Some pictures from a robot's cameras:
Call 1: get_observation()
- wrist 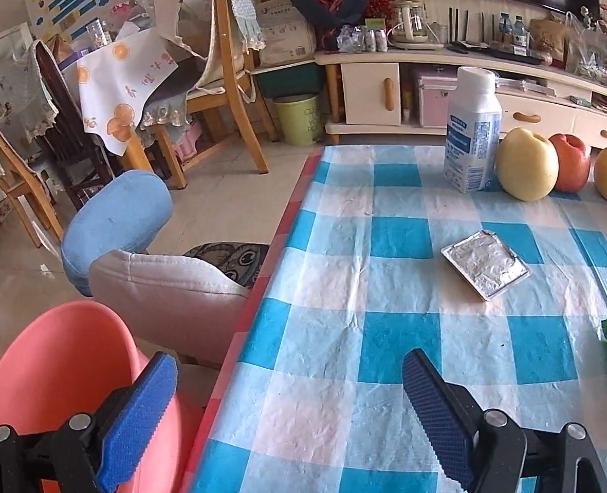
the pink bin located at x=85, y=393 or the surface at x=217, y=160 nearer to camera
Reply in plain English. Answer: The pink bin located at x=85, y=393, I think.
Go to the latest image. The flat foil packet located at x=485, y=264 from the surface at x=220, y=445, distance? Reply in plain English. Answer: About 23.6 centimetres apart.
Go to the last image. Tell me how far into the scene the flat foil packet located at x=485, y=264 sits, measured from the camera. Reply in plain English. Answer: Maybe 22.6 centimetres.
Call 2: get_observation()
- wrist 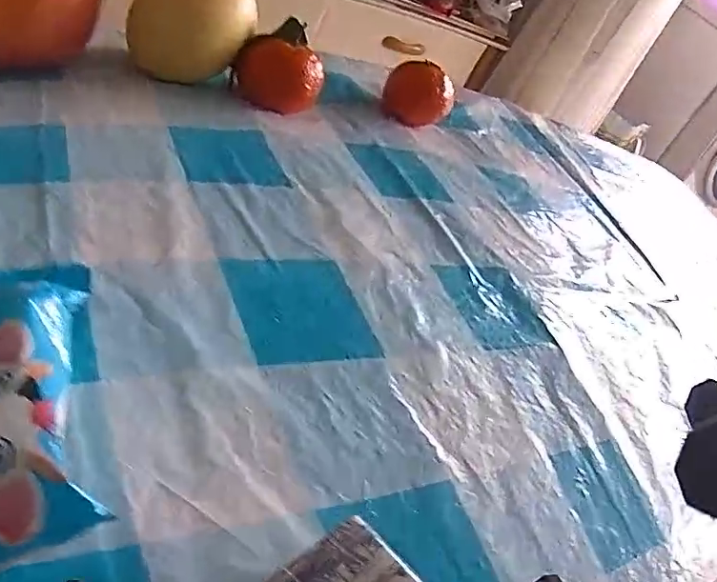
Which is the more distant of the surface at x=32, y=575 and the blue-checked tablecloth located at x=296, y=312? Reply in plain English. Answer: I'd go with the blue-checked tablecloth located at x=296, y=312.
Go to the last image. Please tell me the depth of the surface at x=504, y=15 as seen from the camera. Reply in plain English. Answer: It's 149.5 centimetres away.
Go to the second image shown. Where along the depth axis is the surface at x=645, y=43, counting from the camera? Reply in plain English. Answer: Roughly 160.9 centimetres from the viewpoint.
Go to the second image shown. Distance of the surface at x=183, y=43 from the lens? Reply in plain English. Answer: About 32.0 centimetres from the camera.
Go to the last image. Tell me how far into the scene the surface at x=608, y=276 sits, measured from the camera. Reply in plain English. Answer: The surface at x=608, y=276 sits about 39.4 centimetres away.
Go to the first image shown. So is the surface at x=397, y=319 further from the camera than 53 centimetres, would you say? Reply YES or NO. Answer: NO
